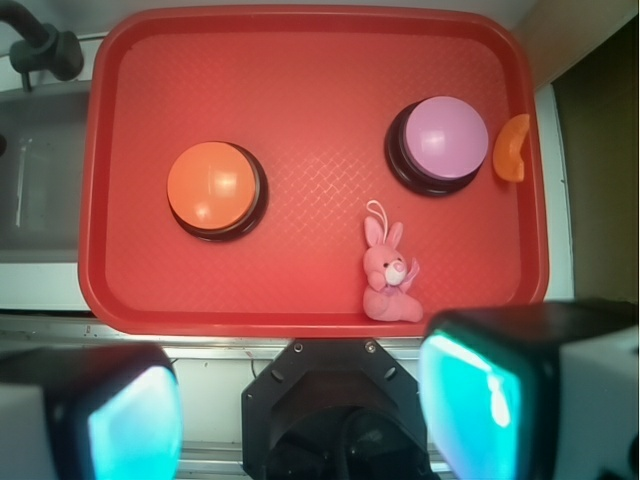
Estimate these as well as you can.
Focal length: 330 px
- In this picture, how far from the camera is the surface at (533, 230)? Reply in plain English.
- The surface at (533, 230) sits 28.4 centimetres from the camera.
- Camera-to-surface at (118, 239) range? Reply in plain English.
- The distance between the camera and the surface at (118, 239) comes out to 29.1 centimetres.
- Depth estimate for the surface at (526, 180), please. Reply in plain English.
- Relative to the camera, the surface at (526, 180) sits at a depth of 28.8 centimetres.
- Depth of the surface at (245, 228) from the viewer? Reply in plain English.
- The surface at (245, 228) lies at roughly 27.7 centimetres from the camera.
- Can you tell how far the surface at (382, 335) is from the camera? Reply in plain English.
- The surface at (382, 335) sits 27.1 centimetres from the camera.
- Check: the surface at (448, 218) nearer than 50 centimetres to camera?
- Yes
